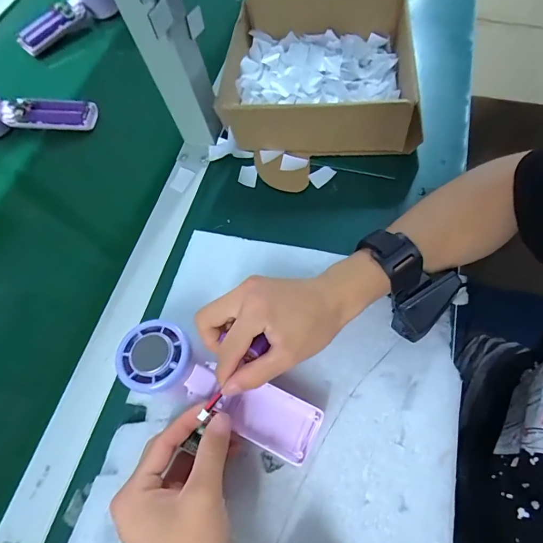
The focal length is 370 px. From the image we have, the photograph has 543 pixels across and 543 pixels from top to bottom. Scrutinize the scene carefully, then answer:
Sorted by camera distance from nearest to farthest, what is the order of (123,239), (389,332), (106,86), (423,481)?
(423,481), (389,332), (106,86), (123,239)

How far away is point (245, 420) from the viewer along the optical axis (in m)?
0.299

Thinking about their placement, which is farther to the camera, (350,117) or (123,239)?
(123,239)

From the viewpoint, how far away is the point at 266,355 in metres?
0.279

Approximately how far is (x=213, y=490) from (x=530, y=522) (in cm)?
22.4

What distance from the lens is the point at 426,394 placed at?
11.84 inches

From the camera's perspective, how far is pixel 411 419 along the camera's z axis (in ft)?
0.965

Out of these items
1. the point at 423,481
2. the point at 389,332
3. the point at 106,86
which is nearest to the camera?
the point at 423,481

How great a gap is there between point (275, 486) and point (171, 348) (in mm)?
138

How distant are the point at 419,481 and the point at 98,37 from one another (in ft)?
2.423

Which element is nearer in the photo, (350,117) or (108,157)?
(350,117)

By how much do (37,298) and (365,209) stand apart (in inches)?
28.30

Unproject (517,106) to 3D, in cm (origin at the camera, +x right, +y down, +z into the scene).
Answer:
(37.3, -25.0, 51.4)

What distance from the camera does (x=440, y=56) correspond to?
0.484m

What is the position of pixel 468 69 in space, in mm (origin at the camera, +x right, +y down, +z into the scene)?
(271, -277, 475)

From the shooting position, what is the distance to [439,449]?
280 mm

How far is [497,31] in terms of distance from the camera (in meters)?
0.591

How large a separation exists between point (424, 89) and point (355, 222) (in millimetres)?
216

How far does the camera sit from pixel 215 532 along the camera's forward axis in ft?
0.747

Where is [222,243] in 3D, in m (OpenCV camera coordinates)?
(-0.048, -0.029, 0.394)

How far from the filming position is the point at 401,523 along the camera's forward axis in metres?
0.266

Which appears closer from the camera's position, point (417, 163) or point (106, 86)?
point (417, 163)

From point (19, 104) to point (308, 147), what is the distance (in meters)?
0.372
